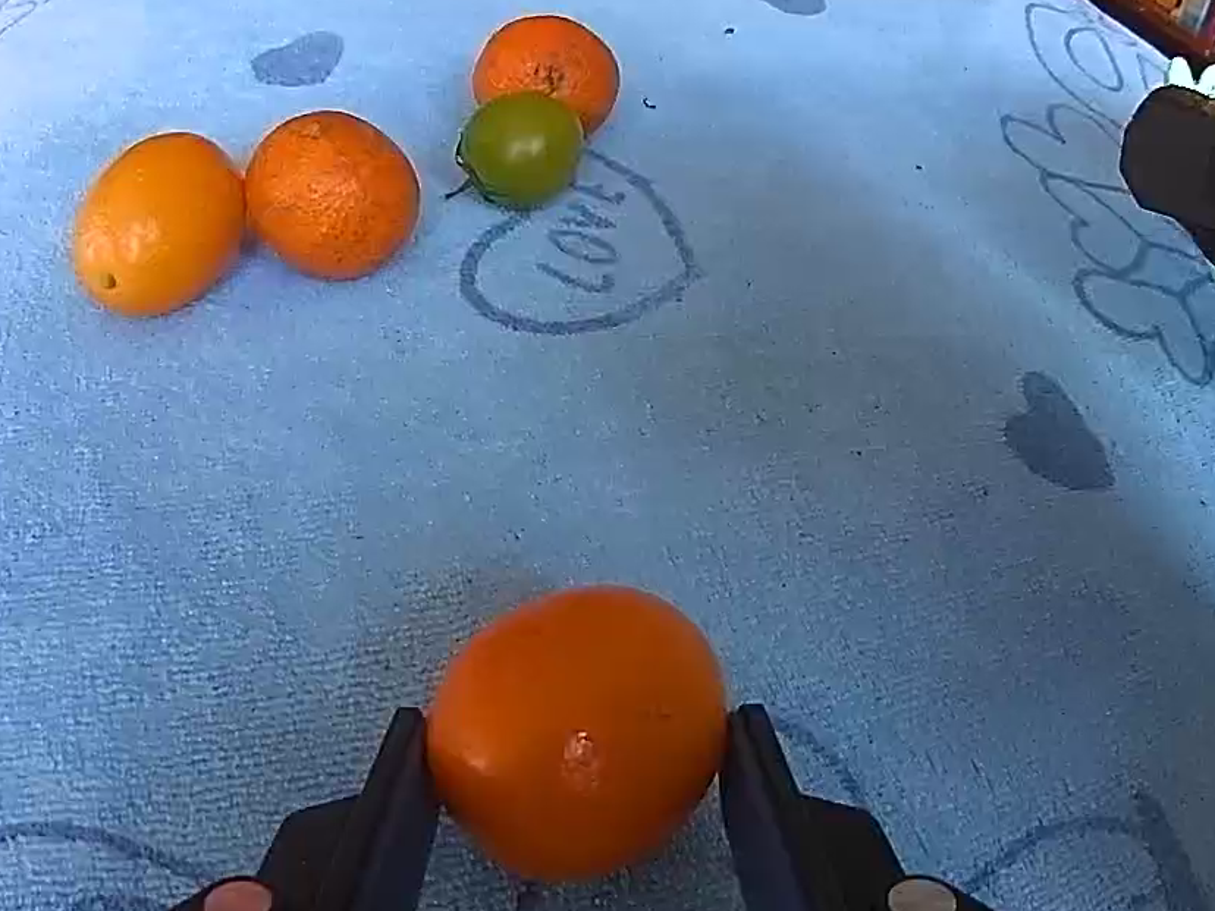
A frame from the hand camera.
**If the image were displayed upside down on a monitor, which of the orange at pixel (575,707) or the green tomato at pixel (521,150) would a viewer see further up the screen?**
the orange

**A laser rangefinder at the camera fires one pulse that strikes both the green tomato at pixel (521,150) and the orange at pixel (575,707). Does the reflection off the green tomato at pixel (521,150) come back later?**
yes

**For a time-of-flight sensor at the lens, would the green tomato at pixel (521,150) or the orange at pixel (575,707) return its echo later? Answer the orange at pixel (575,707) or the green tomato at pixel (521,150).**
the green tomato

